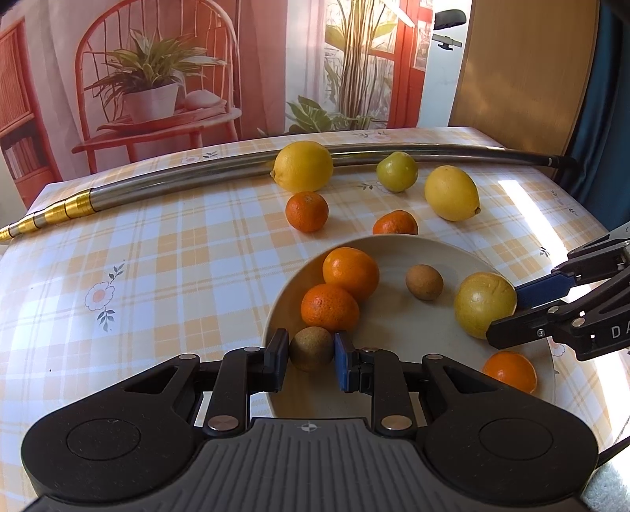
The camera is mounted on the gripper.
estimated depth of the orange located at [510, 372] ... 0.139 m
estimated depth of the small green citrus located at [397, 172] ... 0.297 m
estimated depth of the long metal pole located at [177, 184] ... 0.300 m
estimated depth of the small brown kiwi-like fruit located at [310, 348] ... 0.139 m
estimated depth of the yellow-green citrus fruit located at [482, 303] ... 0.168 m
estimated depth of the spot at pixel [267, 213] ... 0.284 m
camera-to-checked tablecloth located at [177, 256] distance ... 0.239 m
